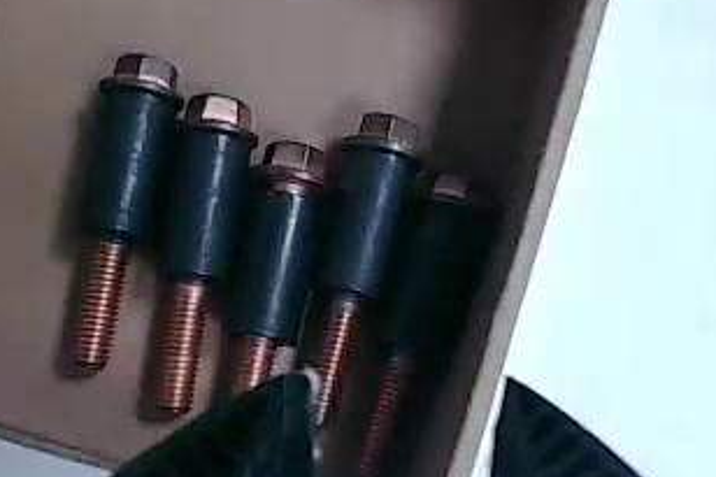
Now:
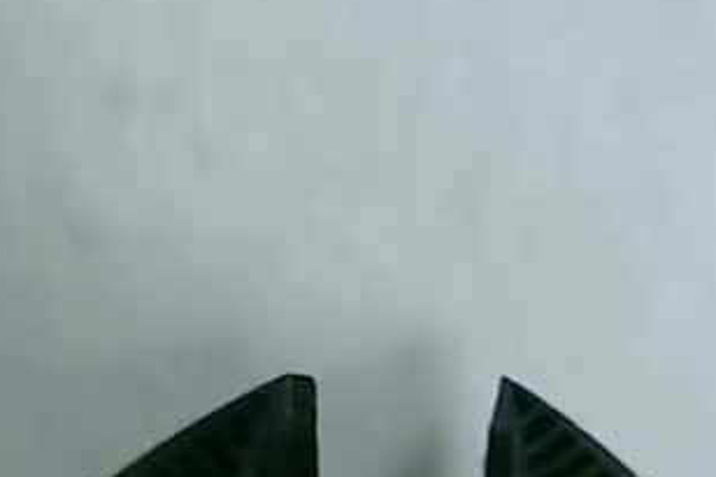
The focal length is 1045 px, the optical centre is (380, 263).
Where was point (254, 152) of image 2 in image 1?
out of view
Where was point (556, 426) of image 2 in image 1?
on the gripper
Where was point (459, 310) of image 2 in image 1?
out of view
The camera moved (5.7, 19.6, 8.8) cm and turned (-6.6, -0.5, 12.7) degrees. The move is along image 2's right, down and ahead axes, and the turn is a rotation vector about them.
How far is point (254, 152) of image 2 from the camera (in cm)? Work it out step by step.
Match in image 1: out of view, so can't triangulate
Depth ≈ 14.3 cm
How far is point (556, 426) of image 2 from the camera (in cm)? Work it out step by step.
Match in image 1: it moves with the camera, so can't triangulate
Depth ≈ 11.8 cm
